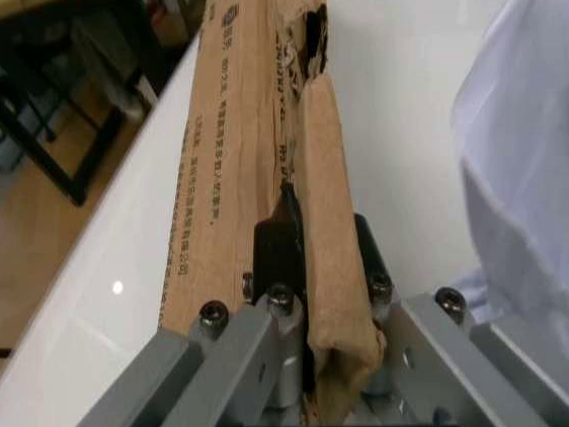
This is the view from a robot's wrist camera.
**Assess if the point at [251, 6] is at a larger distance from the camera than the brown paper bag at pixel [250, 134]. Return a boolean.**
True

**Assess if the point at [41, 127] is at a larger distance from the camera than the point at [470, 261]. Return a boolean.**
True

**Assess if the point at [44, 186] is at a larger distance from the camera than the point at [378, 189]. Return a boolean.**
True

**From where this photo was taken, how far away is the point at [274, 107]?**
Roughly 15.2 centimeters

